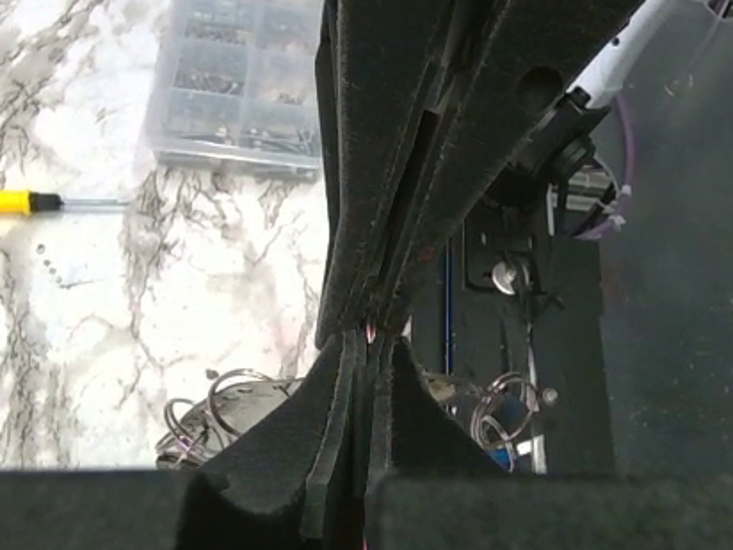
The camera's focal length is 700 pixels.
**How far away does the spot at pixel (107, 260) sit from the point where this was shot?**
515 millimeters.

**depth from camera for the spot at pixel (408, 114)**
123 millimeters.

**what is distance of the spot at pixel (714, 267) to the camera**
585 millimeters.

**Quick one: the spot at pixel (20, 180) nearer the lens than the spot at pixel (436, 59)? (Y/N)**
N.

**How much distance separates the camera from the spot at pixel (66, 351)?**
485 millimeters.

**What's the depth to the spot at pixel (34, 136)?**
548 millimeters.

